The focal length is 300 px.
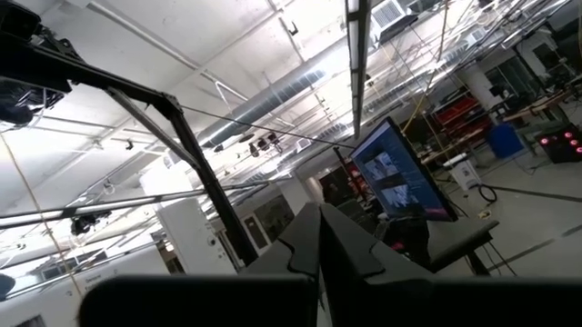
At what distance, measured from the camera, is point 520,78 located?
16.169 ft

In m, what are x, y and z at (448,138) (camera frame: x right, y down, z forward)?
(2.874, -0.476, 5.385)

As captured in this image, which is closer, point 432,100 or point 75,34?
point 75,34

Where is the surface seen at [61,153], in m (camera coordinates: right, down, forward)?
(-2.501, -0.125, 3.187)

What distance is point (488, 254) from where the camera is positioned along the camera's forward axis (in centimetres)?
299.3

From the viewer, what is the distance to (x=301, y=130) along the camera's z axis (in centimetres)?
557.4

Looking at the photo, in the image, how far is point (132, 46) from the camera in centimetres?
250.7

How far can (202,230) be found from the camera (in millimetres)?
4570

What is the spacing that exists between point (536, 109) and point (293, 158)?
396.9 cm

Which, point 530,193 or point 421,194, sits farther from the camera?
point 530,193

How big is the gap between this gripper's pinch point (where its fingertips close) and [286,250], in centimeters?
4.1

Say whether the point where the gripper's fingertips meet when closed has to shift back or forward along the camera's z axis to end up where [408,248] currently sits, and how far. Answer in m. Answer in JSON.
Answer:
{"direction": "forward", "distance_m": 0.669}

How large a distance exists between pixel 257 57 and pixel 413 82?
3.18 metres

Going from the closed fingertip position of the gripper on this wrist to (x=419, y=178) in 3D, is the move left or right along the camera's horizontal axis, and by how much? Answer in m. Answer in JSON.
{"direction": "right", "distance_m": 0.455}

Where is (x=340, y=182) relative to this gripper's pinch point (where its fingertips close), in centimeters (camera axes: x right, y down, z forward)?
(87.5, 30.0, 524.6)

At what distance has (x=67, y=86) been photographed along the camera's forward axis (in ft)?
1.94

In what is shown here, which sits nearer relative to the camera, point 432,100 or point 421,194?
point 421,194

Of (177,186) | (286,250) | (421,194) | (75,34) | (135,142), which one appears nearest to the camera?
(286,250)

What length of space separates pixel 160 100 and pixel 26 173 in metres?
3.39

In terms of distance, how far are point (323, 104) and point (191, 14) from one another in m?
3.11

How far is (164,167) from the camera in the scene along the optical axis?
427.6 centimetres

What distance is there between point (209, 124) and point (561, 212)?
13.930 feet

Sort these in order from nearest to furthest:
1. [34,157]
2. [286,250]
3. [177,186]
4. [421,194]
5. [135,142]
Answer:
[286,250], [421,194], [34,157], [135,142], [177,186]

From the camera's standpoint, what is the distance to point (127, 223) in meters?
5.24

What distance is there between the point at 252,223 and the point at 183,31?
3.58m

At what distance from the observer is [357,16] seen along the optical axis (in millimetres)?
2126

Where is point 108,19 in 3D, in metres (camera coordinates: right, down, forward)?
(-1.361, -1.080, 2.183)
